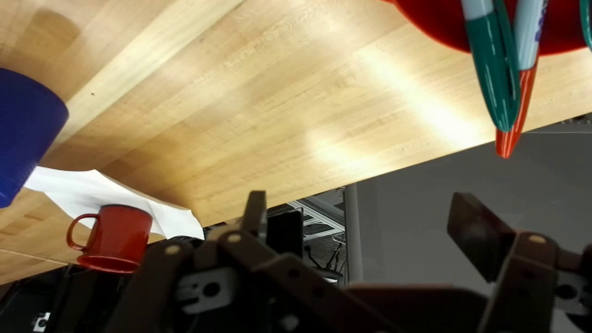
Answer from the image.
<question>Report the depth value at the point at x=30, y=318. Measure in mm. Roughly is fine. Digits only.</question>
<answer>4450</answer>
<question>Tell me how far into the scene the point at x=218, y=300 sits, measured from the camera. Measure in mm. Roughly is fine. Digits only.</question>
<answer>114</answer>
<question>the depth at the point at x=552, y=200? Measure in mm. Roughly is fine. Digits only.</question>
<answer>1447</answer>
